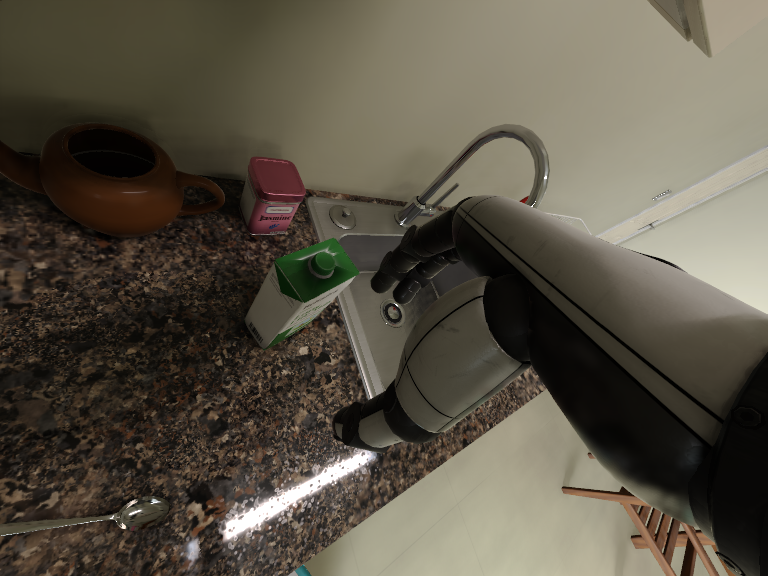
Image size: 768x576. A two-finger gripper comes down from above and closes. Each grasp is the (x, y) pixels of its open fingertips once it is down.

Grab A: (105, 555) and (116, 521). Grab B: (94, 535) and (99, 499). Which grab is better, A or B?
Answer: B

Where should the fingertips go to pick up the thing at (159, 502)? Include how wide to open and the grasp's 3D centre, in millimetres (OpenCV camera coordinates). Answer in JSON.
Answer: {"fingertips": [[94, 534], [105, 501]], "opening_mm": 27, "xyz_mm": [-287, 232, 294]}

